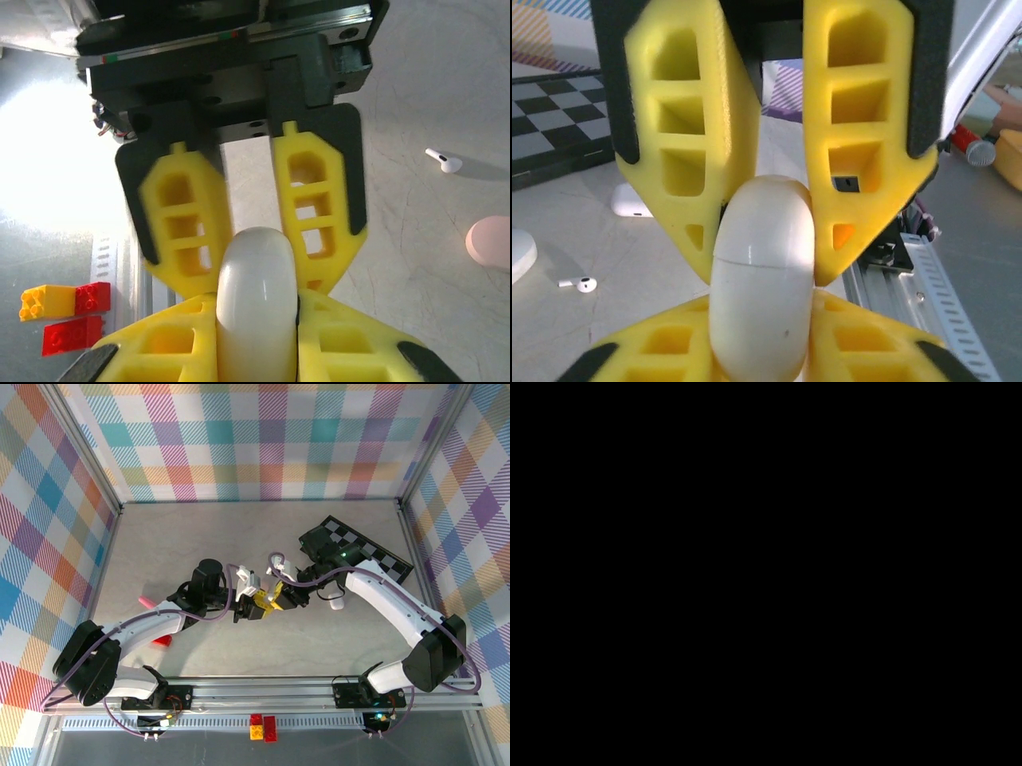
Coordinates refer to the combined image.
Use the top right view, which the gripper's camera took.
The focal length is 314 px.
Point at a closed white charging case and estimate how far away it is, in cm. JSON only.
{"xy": [764, 270], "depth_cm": 5.7}
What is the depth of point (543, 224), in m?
0.316
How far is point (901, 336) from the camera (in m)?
0.062
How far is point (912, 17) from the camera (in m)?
0.055
